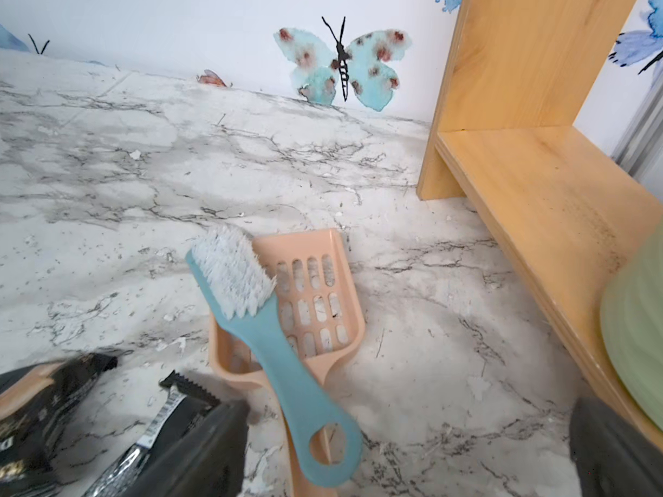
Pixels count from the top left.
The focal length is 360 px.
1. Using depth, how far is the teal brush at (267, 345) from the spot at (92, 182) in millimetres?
Looks like 223 mm.
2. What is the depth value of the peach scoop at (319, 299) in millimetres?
Maybe 269 mm.
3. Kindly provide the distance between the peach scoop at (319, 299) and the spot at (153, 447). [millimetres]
Just about 117 mm.
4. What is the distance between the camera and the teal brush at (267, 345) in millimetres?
It's roughly 217 mm from the lens.
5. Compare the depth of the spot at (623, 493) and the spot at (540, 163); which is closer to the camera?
The closer one is the spot at (623, 493).
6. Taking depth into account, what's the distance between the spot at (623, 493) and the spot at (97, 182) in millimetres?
Looks like 379 mm.
